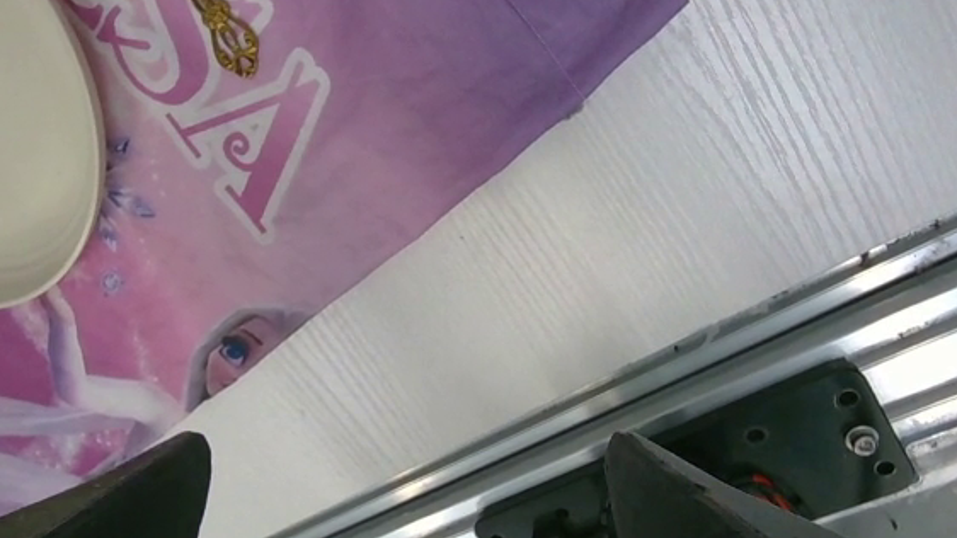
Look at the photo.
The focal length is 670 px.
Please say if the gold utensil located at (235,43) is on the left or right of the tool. left
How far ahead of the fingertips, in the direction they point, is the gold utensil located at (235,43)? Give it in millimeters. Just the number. 203
